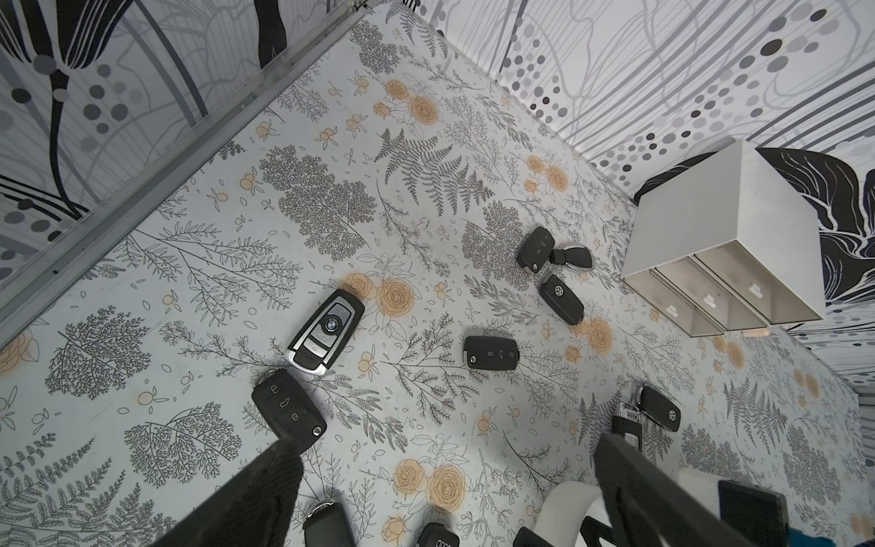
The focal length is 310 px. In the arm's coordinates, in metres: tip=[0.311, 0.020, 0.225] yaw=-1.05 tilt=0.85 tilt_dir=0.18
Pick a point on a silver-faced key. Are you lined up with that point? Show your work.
Silver-faced key: at (326, 332)
Where the gripper would land, going straight down: (359, 405)
Gap right in the image ≈ -0.036 m
Gap up in the image ≈ 0.060 m
Image right, in the arm's axes = (cos(yaw), sin(yaw)) = (cos(-1.05), sin(-1.05)) = (0.498, -0.867)
Image up, in the arm's axes = (-sin(yaw), cos(yaw)) = (0.867, 0.498)
Move = gap right · image right + gap up · image up = -0.036 · (0.498, -0.867) + 0.060 · (0.867, 0.498) = (0.034, 0.061) m
Goal = tip + move = (0.311, 0.020) + (0.034, 0.061) = (0.345, 0.081) m
Distance to move = √(0.034² + 0.061²) = 0.070 m
Lined up (within 0.02 m)? 0.070 ≥ 0.02, so no
